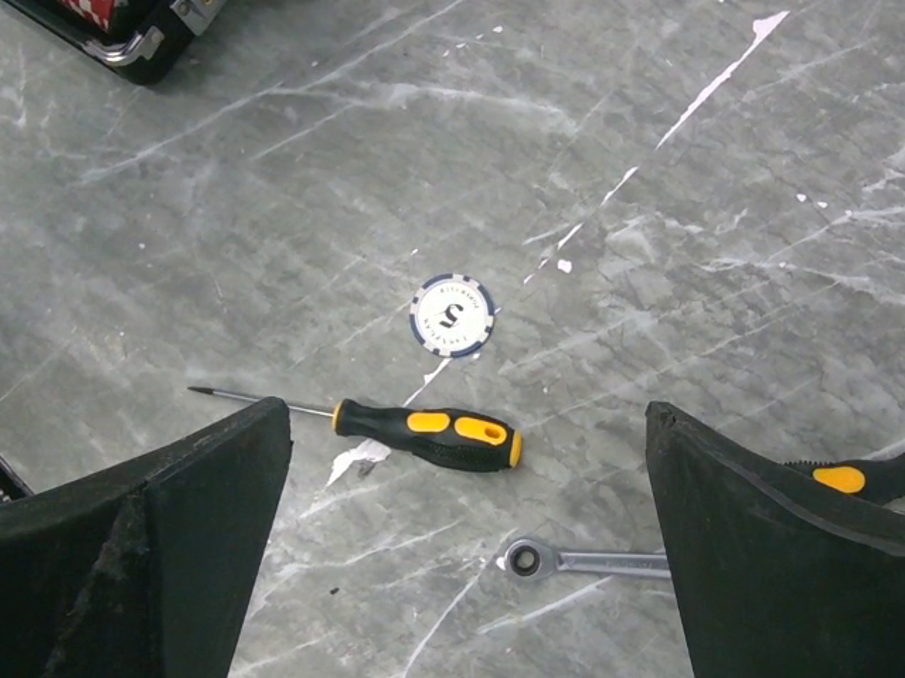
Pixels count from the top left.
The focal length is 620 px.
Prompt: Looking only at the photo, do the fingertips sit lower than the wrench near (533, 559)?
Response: No

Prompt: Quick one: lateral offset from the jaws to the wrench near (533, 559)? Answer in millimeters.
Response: 26 millimeters right

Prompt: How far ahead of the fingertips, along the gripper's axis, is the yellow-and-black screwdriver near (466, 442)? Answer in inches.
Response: About 2.1 inches

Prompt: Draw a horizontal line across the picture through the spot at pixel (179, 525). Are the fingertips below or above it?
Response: Above

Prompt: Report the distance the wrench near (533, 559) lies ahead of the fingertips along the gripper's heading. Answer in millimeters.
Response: About 21 millimeters

